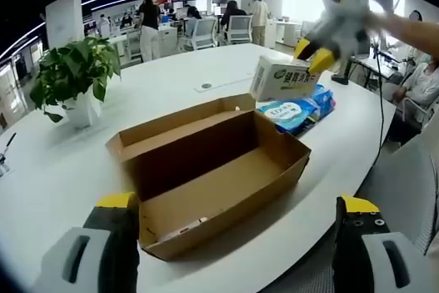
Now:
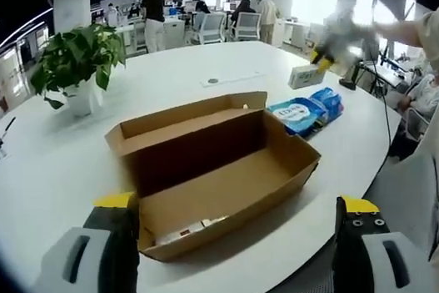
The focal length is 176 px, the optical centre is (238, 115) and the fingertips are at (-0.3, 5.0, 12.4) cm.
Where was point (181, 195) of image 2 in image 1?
[179, 197]
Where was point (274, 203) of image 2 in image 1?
[269, 198]
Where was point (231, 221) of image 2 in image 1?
[227, 217]
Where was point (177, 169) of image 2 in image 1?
[175, 172]
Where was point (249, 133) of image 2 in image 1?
[241, 133]
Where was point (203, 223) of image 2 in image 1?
[200, 220]
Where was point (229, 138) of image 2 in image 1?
[222, 140]
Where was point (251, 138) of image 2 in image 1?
[243, 138]
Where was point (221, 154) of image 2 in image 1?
[215, 155]
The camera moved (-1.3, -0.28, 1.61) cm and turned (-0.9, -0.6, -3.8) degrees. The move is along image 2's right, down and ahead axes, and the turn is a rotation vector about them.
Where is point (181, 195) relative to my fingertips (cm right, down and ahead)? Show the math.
In image 1: (179, 197)
Lens distortion: too large to triangulate
Estimated depth ≈ 27.6 cm
Right of the camera ≈ -10.0 cm
Down from the camera ≈ 14.0 cm
Offset = (right, down, depth) - fingertips = (-10.0, 14.0, 27.6) - (-0.3, 5.0, 12.4) = (-9.7, 9.0, 15.2) cm
Would the fingertips close on that exact spot? no
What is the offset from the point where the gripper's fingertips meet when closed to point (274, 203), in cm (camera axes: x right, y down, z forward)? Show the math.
In image 1: (269, 198)
Lens distortion: too large to triangulate
Estimated depth ≈ 25.2 cm
Right of the camera ≈ 5.8 cm
Down from the camera ≈ 13.9 cm
Offset = (right, down, depth) - fingertips = (5.8, 13.9, 25.2) - (-0.3, 5.0, 12.4) = (6.1, 8.9, 12.8) cm
Would the fingertips close on that exact spot? no
